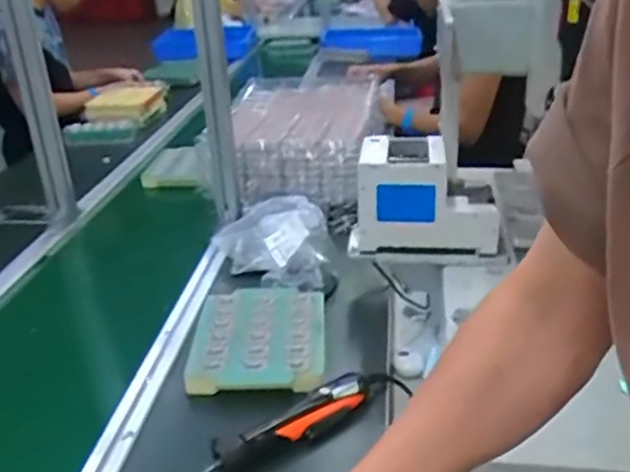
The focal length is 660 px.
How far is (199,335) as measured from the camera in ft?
3.017

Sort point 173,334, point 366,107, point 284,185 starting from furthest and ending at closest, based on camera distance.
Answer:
point 366,107
point 284,185
point 173,334

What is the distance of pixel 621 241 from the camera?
31.8cm

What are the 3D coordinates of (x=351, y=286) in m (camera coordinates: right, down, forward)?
(0.061, 0.084, 1.094)

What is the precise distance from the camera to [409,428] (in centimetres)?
45.8

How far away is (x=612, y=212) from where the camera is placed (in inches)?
12.56

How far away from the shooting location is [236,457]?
71.4 centimetres

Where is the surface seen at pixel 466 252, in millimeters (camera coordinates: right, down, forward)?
(220, 24, 955)

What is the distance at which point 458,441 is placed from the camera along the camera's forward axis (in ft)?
1.466

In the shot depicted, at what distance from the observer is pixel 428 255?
0.948 metres

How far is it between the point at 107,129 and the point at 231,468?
1434mm

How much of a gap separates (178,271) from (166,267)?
0.034 metres

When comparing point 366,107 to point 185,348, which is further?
point 366,107

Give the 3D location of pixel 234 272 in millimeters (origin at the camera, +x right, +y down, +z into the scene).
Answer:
(-136, 62, 1110)

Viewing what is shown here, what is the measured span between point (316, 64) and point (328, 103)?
97.7 cm

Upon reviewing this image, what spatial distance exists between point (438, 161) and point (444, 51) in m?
0.224

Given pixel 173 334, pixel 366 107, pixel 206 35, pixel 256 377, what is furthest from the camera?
pixel 366 107

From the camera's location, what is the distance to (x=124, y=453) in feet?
2.468

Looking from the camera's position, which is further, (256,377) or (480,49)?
(480,49)

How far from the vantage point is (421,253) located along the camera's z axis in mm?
950

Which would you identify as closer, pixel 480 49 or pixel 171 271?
pixel 480 49

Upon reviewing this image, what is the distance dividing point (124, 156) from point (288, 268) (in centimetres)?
75.6

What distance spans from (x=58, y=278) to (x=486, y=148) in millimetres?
1142
